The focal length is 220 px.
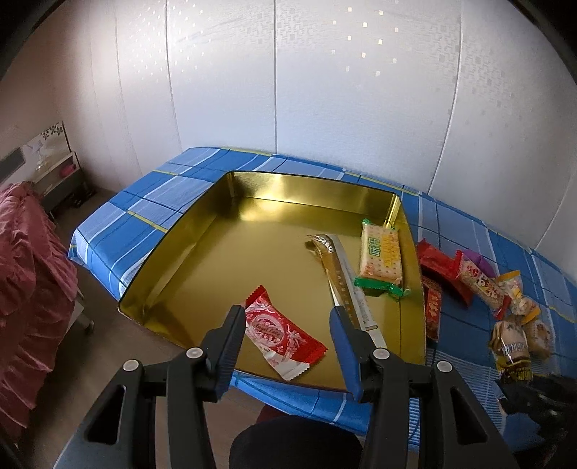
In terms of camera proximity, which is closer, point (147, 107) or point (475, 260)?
point (475, 260)

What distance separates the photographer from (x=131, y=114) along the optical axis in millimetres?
645

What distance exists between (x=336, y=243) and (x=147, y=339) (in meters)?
0.69

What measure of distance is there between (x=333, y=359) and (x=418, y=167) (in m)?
0.43

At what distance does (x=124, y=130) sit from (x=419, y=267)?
1.21 metres

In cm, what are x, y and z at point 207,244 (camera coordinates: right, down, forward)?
(-10.9, -1.0, 29.3)

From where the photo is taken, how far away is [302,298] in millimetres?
235

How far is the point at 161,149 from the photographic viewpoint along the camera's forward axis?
0.71 m

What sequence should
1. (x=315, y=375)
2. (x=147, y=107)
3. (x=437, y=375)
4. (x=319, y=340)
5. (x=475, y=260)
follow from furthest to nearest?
(x=147, y=107), (x=475, y=260), (x=319, y=340), (x=315, y=375), (x=437, y=375)

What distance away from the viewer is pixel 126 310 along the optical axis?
0.566ft

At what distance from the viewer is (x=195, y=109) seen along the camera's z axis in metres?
0.54

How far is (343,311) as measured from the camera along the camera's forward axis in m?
0.11

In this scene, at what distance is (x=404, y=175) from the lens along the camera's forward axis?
1.402 feet

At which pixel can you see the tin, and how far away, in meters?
(216, 224), 0.326 meters

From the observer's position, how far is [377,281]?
0.754 ft

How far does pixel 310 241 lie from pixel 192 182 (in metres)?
0.30

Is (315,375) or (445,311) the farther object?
(445,311)

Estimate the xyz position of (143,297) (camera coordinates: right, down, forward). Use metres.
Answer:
(-0.157, 0.050, 0.203)
